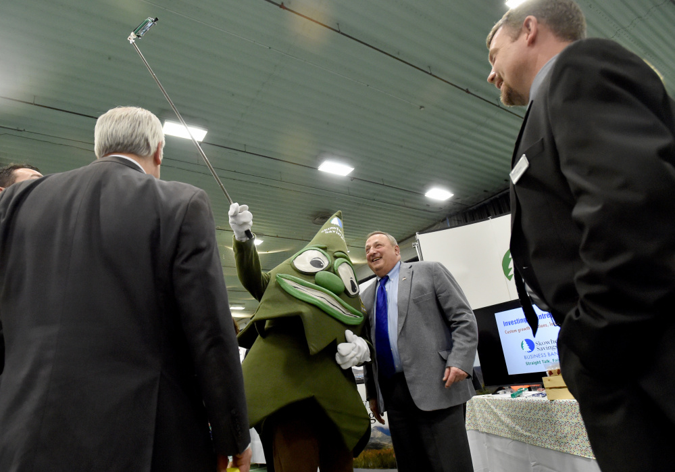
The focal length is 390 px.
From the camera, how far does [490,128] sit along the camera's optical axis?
601 centimetres

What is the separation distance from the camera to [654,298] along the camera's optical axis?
568 millimetres

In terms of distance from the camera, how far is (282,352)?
5.19 feet

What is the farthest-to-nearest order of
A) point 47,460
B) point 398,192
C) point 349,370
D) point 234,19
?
point 398,192 > point 234,19 > point 349,370 > point 47,460

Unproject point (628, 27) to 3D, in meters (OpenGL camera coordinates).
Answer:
(3.28, 2.35, -4.39)

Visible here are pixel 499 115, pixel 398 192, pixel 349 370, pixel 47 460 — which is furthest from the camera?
pixel 398 192

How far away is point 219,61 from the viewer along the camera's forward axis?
14.1 ft

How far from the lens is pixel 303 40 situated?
4195 millimetres

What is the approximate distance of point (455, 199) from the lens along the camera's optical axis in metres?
8.17

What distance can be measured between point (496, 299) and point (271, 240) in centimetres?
600

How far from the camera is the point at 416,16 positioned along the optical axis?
407cm

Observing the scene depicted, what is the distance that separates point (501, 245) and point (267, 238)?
5858 mm

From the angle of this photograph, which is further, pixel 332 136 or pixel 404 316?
pixel 332 136

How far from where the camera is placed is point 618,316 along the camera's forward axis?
1.92 feet

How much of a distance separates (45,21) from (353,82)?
124 inches

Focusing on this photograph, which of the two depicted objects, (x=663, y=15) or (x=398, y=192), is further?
(x=398, y=192)

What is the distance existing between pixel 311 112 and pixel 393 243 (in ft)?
11.2

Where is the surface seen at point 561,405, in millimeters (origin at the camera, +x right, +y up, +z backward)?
(913, -691, -1594)

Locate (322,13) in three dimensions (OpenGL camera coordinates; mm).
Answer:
(-150, 2241, -3939)

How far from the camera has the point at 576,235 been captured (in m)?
0.73

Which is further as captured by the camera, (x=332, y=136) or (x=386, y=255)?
(x=332, y=136)

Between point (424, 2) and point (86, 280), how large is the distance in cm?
419

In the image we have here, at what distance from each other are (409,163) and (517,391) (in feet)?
16.4
